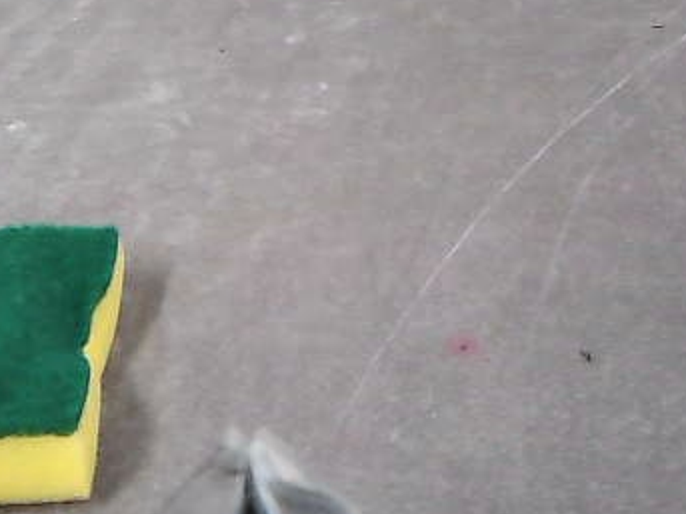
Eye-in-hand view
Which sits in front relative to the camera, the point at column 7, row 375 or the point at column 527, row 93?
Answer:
the point at column 7, row 375
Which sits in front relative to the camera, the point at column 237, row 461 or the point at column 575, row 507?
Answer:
the point at column 237, row 461
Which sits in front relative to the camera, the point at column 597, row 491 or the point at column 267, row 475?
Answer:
the point at column 267, row 475
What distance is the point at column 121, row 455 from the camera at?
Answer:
approx. 269 millimetres
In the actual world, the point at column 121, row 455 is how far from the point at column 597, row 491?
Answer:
approx. 137 millimetres
